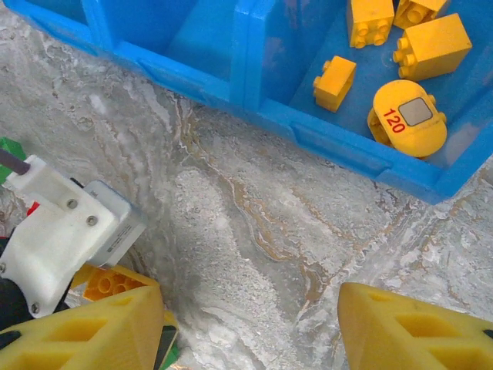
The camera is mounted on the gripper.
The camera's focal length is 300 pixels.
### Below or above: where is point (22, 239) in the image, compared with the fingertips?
Above.

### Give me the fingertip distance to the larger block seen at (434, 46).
241 mm.

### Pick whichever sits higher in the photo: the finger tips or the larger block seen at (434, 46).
The larger block seen at (434, 46).

